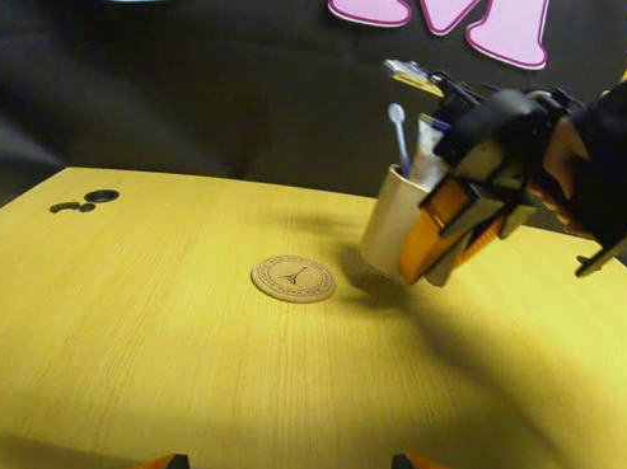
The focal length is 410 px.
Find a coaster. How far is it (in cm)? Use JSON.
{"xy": [294, 278], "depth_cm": 41.9}
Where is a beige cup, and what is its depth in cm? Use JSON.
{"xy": [396, 209], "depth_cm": 35.3}
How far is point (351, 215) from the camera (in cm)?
59.0
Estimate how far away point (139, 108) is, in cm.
54.8
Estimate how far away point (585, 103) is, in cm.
51.2
